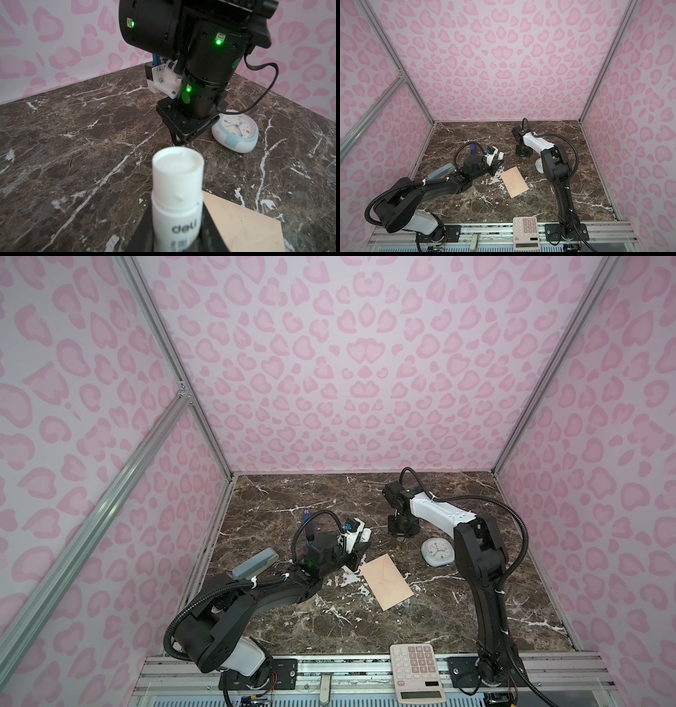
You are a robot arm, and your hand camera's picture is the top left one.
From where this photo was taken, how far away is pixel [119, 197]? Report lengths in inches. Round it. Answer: 9 in
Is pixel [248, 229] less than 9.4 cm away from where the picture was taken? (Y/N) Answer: N
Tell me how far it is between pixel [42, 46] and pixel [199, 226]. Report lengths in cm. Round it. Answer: 49 cm
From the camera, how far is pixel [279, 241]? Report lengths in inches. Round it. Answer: 8 in
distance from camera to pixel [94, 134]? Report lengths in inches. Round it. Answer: 12 in
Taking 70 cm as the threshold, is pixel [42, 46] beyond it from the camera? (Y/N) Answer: N
